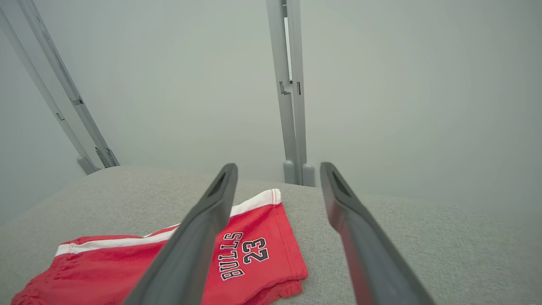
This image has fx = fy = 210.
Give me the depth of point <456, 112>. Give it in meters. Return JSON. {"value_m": 0.467}
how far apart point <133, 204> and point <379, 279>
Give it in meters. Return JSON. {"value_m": 0.461}
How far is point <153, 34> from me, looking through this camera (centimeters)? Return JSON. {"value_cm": 65.5}
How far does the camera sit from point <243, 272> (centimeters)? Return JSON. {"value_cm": 24.1}
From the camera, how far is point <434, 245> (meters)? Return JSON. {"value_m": 0.257}
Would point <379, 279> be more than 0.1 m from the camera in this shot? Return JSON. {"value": false}
